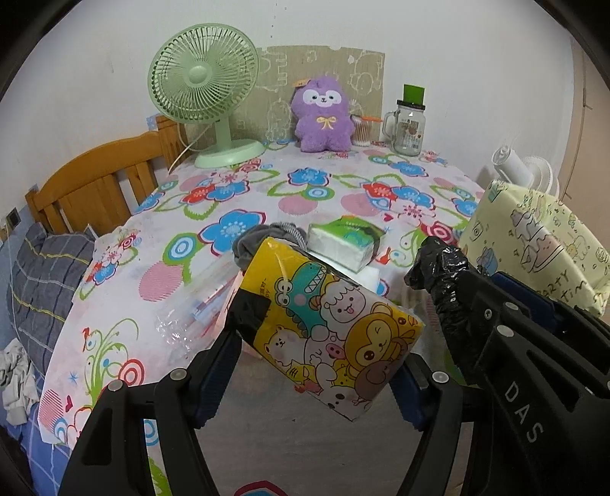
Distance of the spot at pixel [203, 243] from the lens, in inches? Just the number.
10.0
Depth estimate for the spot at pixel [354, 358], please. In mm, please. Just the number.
78
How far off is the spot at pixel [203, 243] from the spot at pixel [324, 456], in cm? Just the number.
24.3
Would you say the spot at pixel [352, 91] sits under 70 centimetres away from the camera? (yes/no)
yes
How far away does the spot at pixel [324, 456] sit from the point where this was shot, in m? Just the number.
0.107
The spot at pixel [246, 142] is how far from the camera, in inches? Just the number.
20.0
